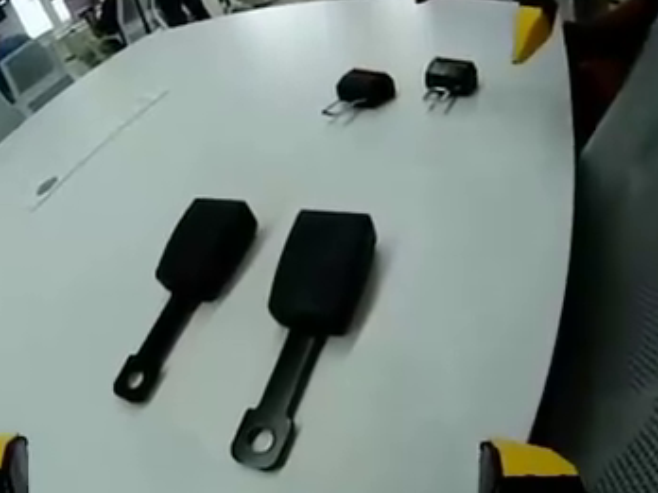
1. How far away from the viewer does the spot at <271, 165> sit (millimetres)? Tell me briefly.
The range from the camera to the spot at <271, 165> is 338 mm.
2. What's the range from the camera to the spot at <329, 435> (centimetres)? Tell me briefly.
Measured from the camera, the spot at <329, 435> is 18.1 cm away.
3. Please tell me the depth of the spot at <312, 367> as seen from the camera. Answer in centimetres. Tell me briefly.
The camera is separated from the spot at <312, 367> by 20.7 cm.
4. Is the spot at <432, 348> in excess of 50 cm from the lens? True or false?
False.
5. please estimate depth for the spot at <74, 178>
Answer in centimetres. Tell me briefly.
In camera coordinates, the spot at <74, 178> has a depth of 41.6 cm.
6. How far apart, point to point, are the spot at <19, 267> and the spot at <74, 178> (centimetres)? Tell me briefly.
The 3D distance between the spot at <19, 267> and the spot at <74, 178> comes to 14.5 cm.
